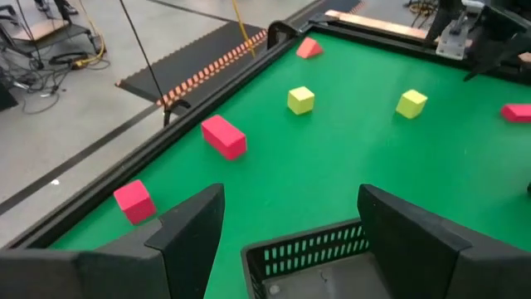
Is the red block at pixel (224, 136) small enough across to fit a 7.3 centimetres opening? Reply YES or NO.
YES
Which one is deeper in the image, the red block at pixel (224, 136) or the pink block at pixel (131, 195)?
red block
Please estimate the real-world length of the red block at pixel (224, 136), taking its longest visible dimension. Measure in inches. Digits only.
2.8
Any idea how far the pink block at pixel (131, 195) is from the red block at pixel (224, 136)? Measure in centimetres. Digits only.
13.2
